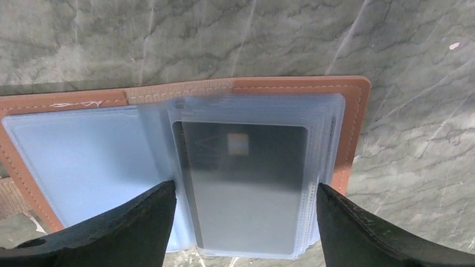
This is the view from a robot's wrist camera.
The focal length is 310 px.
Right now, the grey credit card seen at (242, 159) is 2.4 cm from the gripper tips.
